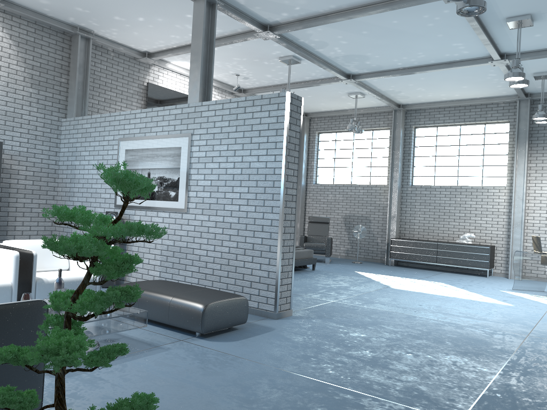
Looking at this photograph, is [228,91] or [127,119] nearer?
[127,119]

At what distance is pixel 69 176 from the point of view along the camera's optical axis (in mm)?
7614

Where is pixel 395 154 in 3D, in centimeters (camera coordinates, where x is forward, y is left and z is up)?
(1185, -305, 128)

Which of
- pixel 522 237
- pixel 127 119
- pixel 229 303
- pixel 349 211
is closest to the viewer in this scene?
pixel 229 303

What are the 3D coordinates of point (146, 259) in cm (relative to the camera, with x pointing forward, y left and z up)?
(644, 172, -74)

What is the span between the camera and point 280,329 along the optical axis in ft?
15.6

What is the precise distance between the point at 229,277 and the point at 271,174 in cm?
132

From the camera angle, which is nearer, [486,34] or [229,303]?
[229,303]

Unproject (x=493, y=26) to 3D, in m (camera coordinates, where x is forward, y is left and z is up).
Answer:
(6.79, -3.15, 2.56)

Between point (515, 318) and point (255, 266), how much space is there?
11.0 feet

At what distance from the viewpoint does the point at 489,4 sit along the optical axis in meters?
6.12

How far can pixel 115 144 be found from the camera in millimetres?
6955

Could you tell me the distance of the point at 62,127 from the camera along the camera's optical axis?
7.80 metres

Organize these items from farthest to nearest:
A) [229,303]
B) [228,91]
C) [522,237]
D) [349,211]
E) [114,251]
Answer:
[349,211], [228,91], [522,237], [229,303], [114,251]

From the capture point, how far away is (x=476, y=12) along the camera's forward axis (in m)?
4.45

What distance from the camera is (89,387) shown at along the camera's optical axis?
3006mm

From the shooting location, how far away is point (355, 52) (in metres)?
8.17

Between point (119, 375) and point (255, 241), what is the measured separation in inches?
95.0

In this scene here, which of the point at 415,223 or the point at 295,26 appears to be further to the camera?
the point at 415,223

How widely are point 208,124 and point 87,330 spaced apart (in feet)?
9.97

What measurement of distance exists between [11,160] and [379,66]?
6.48 meters

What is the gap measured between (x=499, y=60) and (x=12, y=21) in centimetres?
769

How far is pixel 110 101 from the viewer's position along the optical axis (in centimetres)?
854
